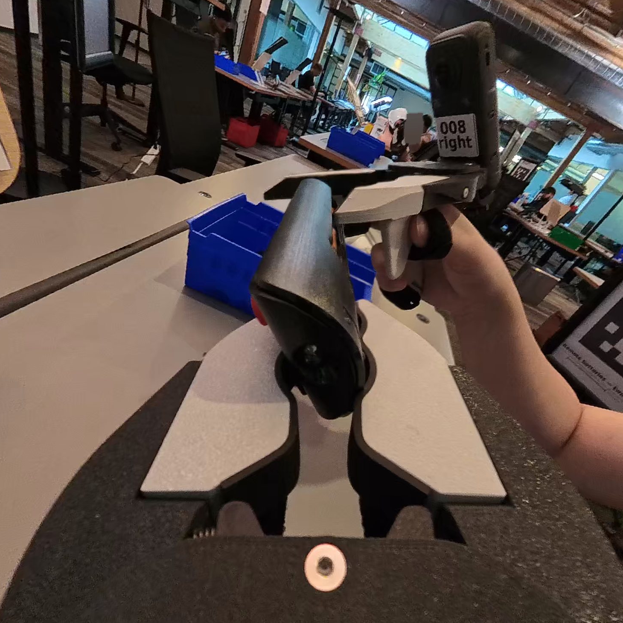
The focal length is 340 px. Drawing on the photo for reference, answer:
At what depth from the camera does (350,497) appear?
0.34 metres

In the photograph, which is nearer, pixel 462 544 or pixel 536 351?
pixel 462 544

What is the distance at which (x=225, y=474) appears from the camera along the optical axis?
0.214ft

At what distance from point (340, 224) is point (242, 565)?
165 mm

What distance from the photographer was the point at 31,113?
162.5 cm

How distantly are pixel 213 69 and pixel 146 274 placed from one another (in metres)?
1.32

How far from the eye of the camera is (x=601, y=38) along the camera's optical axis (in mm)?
4180

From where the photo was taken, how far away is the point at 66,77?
3660mm

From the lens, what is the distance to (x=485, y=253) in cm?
25.7

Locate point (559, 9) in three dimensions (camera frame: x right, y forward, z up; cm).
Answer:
(307.5, 425.6, 373.7)

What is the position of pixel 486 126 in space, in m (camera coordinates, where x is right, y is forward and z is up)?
(0.127, 0.247, 0.134)

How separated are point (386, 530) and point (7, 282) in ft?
1.57

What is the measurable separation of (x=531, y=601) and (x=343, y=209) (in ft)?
0.55

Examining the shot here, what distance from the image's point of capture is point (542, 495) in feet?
0.20

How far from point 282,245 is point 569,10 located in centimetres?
644.4

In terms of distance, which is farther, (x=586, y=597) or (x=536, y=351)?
(x=536, y=351)

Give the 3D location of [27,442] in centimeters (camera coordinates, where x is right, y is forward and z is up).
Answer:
(-22.2, 27.9, -10.3)

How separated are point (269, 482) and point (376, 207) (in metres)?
0.15

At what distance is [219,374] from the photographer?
91mm

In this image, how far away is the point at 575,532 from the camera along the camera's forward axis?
0.05 metres
